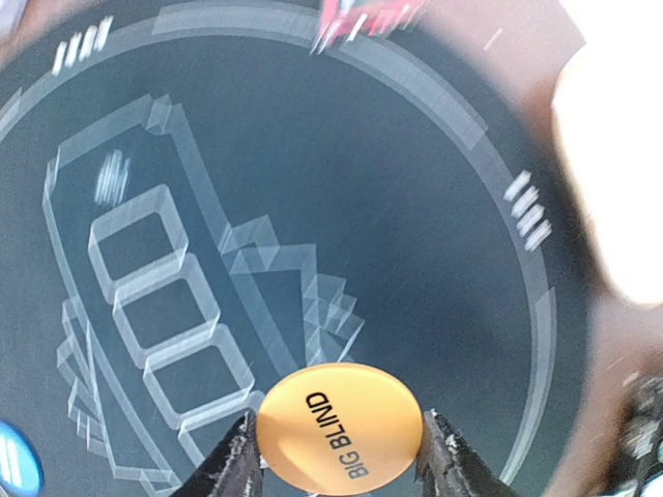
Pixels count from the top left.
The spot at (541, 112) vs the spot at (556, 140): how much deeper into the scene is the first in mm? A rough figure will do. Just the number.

28

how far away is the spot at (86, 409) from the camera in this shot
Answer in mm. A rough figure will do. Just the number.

140

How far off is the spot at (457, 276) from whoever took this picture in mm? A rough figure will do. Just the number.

180

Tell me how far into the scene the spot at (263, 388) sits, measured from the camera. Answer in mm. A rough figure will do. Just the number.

159

